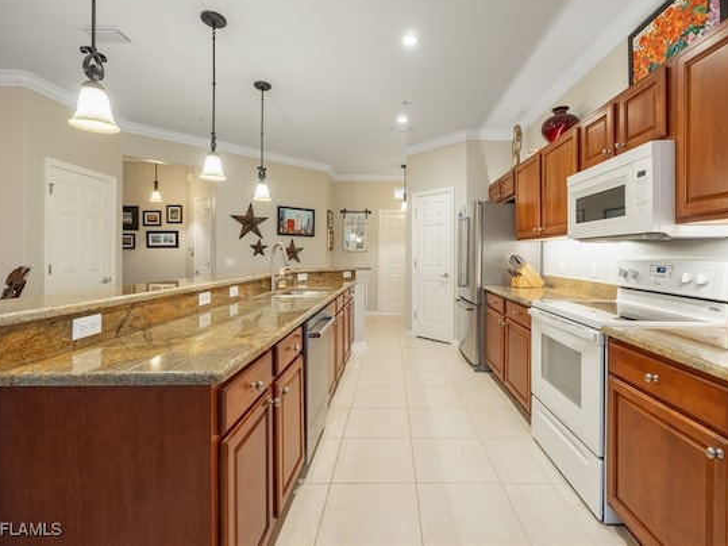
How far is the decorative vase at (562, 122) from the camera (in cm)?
296.3
